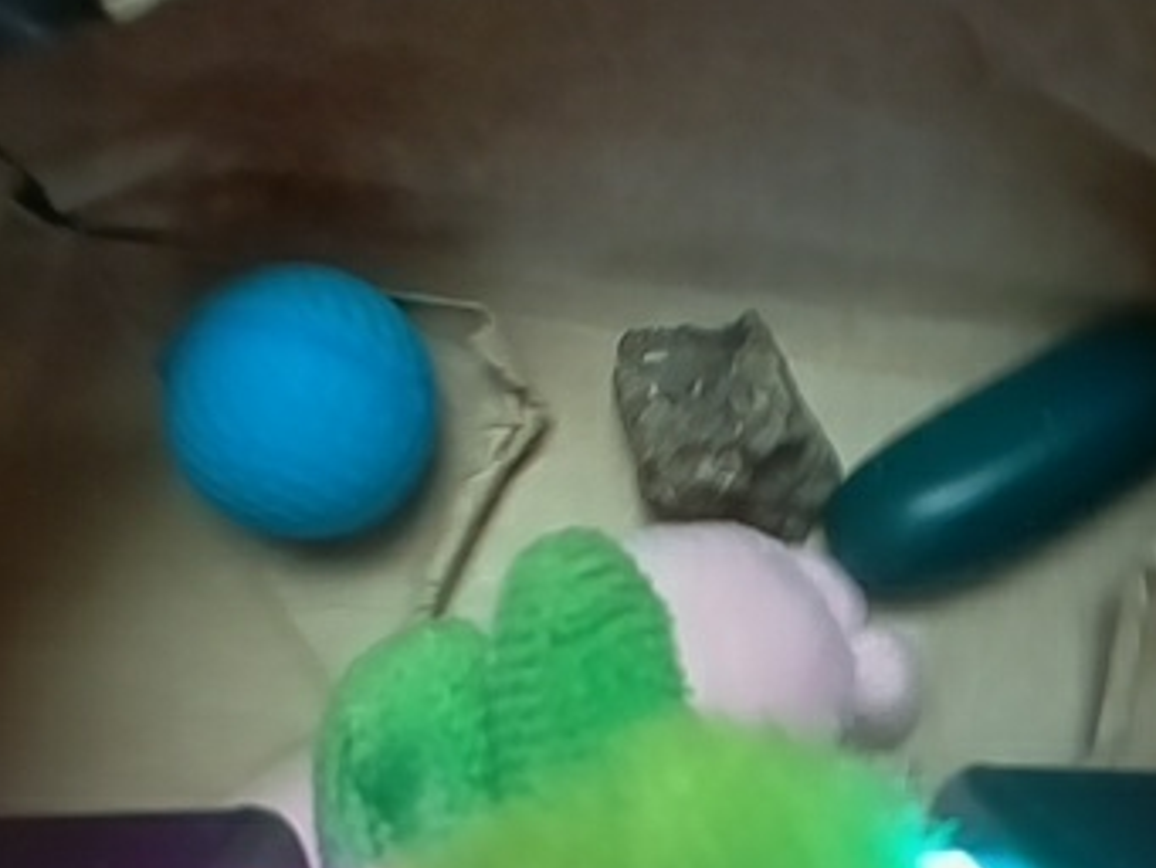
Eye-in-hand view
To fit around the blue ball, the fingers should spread 4.1 cm.
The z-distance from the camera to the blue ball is 16.2 cm.
